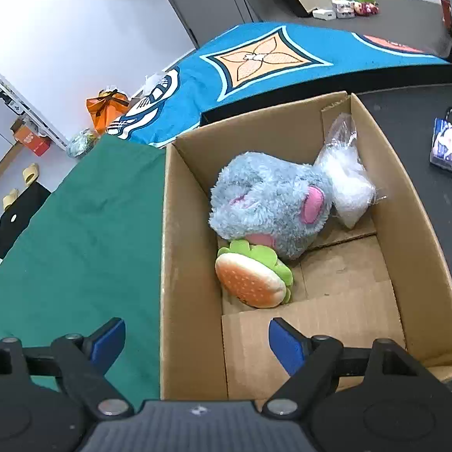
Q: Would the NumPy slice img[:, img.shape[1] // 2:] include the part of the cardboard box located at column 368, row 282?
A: yes
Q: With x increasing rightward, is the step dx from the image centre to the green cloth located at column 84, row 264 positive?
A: no
